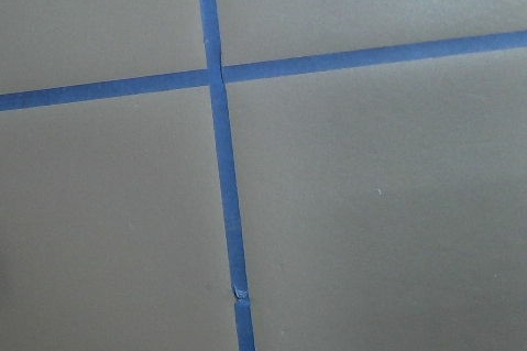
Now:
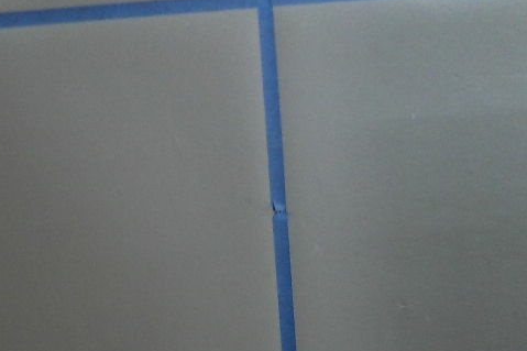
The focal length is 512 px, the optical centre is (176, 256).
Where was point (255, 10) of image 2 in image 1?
[207, 88]
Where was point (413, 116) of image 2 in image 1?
[379, 191]
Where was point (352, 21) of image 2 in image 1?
[310, 95]
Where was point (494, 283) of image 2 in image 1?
out of view
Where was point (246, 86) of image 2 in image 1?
[201, 167]
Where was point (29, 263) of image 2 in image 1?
out of view
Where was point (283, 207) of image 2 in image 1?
[244, 292]
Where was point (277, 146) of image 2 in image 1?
[236, 229]
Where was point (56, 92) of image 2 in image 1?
[2, 182]
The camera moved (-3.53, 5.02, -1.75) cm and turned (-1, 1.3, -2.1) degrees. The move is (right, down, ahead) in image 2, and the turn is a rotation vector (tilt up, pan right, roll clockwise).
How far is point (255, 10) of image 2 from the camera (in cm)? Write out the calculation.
Same point in image 1: (207, 88)
Lens distortion: small
Corrected for the turn = (207, 88) rotated by (1, -1.3, 2.1) degrees = (202, 79)
Shift in y = 79 - 10 = 69 px
Pixels from centre = 79 - 256 = -177 px
Depth = (focal length * move down - pixels from centre * move ahead) / shift = (512 * 5.02 - (-177) * (-1.75)) / 69 = (2570.24 - 309.75) / 69 = 2260.49 / 69 = 32.8 cm
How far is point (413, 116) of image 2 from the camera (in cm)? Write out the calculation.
Same point in image 1: (379, 191)
Lens distortion: small
Corrected for the turn = (379, 191) rotated by (1, -1.3, 2.1) degrees = (368, 190)
Shift in y = 190 - 116 = 74 px
Pixels from centre = 190 - 256 = -66 px
Depth = (focal length * move down - pixels from centre * move ahead) / shift = (512 * 5.02 - (-66) * (-1.75)) / 74 = (2570.24 - 115.5) / 74 = 2454.74 / 74 = 33.2 cm
